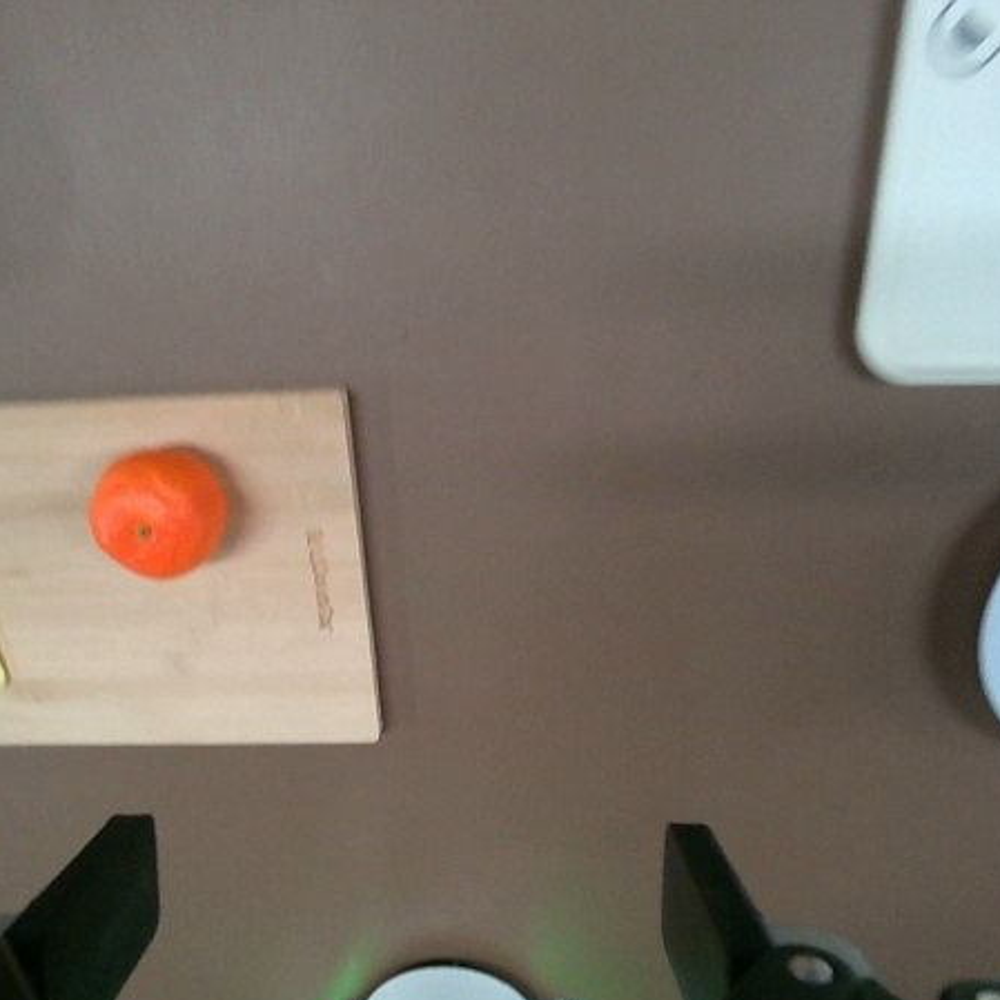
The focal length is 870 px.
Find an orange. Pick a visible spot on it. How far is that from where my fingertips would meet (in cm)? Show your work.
Where the fingertips would meet: at (411, 870), depth ≈ 16.4 cm
Orange: at (159, 506), depth ≈ 46.5 cm
Ahead = object depth − fingertip depth = 46.5 − 16.4 = 30.1 cm
Right of the fingertips ≈ -15.5 cm
Down from the fingertips ≈ -8.3 cm
Total distance = √(ahead² + right² + down²) = √(30.1² + (-15.5)² + (-8.3)²) = 34.9 cm
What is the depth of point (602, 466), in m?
0.519
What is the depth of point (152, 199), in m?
0.473
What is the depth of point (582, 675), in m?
0.573
